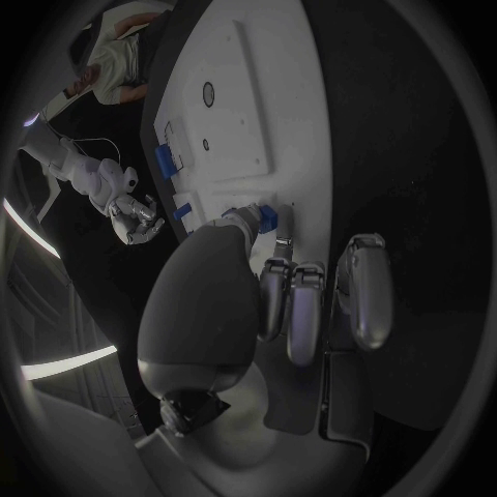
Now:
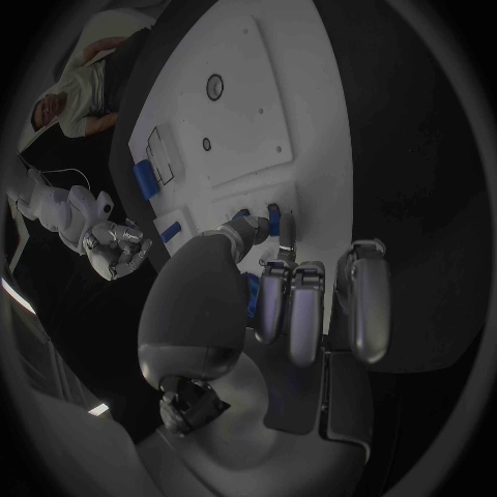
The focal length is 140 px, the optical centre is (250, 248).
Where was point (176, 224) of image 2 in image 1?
[188, 204]
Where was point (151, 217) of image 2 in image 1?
[171, 193]
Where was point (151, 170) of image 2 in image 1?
[170, 154]
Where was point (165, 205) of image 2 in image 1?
[181, 185]
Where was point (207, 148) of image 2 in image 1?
[206, 148]
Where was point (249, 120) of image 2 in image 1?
[234, 130]
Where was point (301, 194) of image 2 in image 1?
[280, 205]
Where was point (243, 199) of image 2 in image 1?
[233, 199]
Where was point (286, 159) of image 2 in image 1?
[263, 172]
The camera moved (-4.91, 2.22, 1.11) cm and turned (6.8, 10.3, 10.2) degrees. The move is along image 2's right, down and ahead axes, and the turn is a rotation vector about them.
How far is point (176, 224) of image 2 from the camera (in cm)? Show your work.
Match in image 1: (188, 204)
Lens distortion: too large to triangulate
Depth by eye ≈ 23.0 cm
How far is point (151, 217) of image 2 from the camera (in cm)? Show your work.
Match in image 1: (171, 193)
Lens distortion: too large to triangulate
Depth by eye ≈ 34.1 cm
